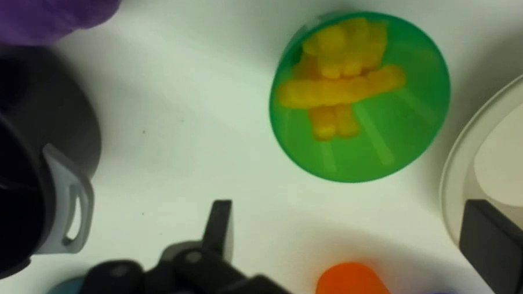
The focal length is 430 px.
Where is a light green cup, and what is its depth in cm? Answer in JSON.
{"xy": [400, 116], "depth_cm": 20.7}
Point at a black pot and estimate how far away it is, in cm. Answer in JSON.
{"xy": [13, 109], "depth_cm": 19.1}
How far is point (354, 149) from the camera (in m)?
0.214
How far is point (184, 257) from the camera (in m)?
0.115
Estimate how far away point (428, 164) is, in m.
0.287
